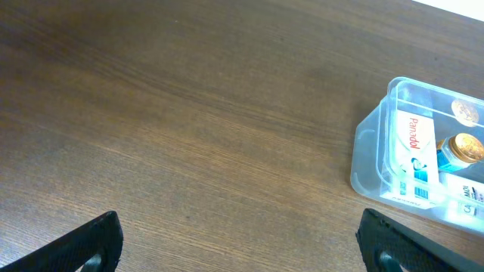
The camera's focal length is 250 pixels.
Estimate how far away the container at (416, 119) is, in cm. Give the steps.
Actual size ≈ 15.8 cm
Opposite edges: (410, 211), (450, 91)
Size in the image = √((450 − 410)² + (211 − 91)²) = 126 px
Depth = focal length × actual size ÷ size in the image = 250 × 15.8 ÷ 126 = 31.3 cm
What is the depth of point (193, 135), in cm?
33.5
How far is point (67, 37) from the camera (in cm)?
37.8
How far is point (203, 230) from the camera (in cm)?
28.6
